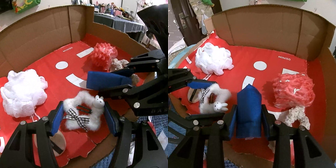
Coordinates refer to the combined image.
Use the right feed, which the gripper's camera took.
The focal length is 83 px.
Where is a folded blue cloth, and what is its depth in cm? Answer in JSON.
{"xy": [248, 106], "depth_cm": 10.1}
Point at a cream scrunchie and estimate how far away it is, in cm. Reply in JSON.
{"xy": [296, 115], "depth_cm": 9.9}
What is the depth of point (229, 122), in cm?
7.9
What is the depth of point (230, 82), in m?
0.176
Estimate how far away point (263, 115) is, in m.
0.094
